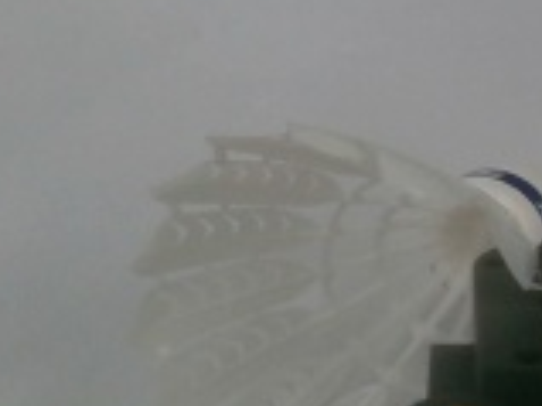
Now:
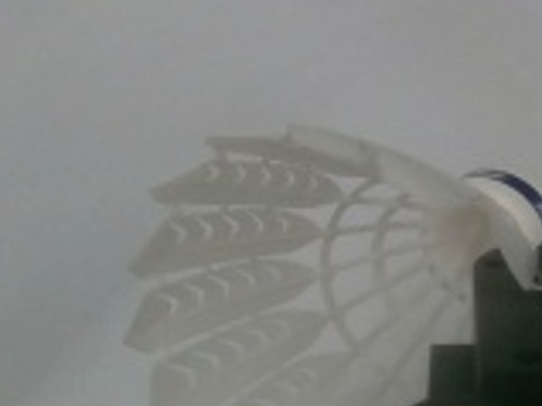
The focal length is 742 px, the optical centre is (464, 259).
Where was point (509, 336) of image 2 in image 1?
on the gripper
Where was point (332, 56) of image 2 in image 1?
out of view
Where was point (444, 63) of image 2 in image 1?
out of view
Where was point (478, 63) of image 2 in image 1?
out of view
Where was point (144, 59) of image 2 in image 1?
out of view
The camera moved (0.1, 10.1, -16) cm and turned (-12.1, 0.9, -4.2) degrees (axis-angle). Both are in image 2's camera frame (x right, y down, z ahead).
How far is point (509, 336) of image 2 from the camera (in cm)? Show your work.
Match in image 1: it moves with the camera, so can't triangulate
Estimated depth ≈ 9.3 cm
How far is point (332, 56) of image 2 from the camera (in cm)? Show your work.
Match in image 1: out of view, so can't triangulate
Estimated depth ≈ 29.4 cm
